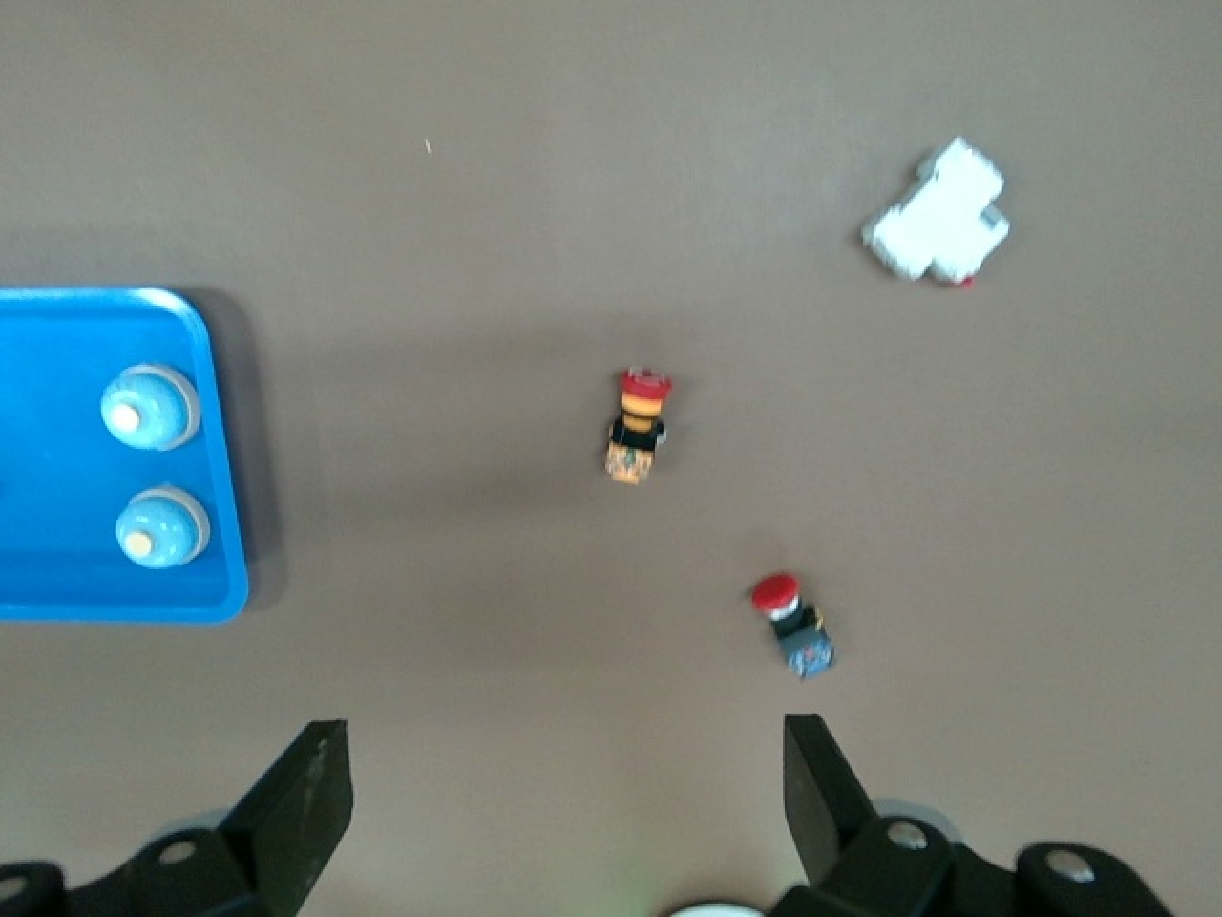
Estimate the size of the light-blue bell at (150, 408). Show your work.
True span ≈ 6.1 cm
Edges: (150, 365), (150, 447)
Span in the image = 447 − 365 = 82 px
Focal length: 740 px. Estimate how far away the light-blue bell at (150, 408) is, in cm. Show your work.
Depth = focal length × true span ÷ span in the image = 740 × 6.1 ÷ 82 = 55.0 cm
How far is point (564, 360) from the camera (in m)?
0.545
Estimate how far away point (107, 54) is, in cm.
50.3
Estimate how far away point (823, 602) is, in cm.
58.9
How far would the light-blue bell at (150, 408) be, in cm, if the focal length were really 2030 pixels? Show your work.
Depth = focal length × true span ÷ span in the image = 2030 × 6.1 ÷ 82 = 151.0 cm
